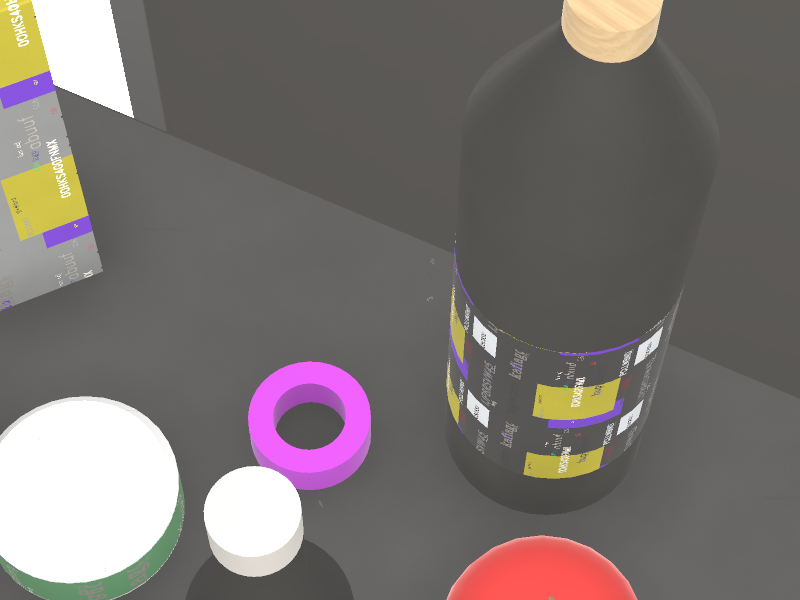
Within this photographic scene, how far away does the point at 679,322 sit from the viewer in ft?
4.206

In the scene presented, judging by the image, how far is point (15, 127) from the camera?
2.534 feet

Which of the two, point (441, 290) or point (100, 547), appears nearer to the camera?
point (100, 547)

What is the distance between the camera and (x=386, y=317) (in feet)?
2.894

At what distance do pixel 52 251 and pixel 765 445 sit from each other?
0.330 m

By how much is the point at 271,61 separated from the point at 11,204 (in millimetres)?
451

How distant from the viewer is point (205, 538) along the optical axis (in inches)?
32.66

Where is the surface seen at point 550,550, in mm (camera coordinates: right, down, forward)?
(59, 99, 753)

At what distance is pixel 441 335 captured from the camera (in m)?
0.878

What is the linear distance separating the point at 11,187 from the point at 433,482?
22.2 cm

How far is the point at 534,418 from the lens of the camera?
75.3cm

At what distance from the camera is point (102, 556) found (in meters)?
0.788

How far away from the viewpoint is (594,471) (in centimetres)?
80.4

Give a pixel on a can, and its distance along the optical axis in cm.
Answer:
(87,499), 80.0 cm

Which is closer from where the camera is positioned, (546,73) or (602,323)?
(546,73)

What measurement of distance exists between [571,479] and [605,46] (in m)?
0.268

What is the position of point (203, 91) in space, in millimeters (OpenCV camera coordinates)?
(-135, -143, 1317)

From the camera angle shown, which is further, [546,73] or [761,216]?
[761,216]
